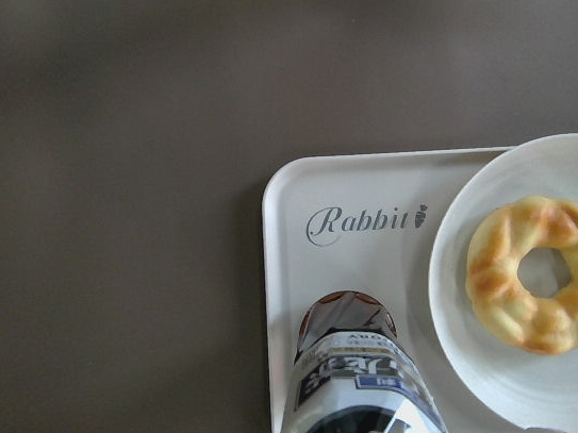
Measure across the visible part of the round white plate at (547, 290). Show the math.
True span: about 19.5 cm
Edge pixels: (547, 137), (547, 428)
Span in pixels = 428 - 137 = 291 px
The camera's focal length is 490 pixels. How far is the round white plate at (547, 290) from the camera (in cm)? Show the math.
Distance from the camera = focal length * true span / span in pixels = 490 * 19.5 / 291 = 32.8 cm
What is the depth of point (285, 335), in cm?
35.1
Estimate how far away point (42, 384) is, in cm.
35.6
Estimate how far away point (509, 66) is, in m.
0.360
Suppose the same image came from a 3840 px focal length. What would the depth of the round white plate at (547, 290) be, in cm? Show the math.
Distance from the camera = focal length * true span / span in pixels = 3840 * 19.5 / 291 = 257.3 cm
